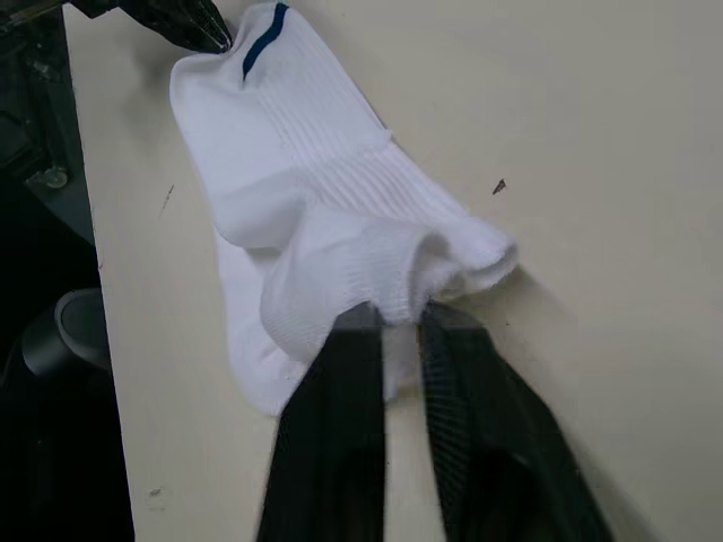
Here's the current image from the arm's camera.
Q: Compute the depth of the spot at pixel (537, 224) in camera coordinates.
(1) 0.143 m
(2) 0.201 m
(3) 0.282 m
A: (1) 0.143 m
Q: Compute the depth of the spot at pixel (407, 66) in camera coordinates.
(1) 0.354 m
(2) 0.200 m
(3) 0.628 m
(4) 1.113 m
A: (2) 0.200 m
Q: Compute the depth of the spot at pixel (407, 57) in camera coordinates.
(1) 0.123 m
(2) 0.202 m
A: (2) 0.202 m
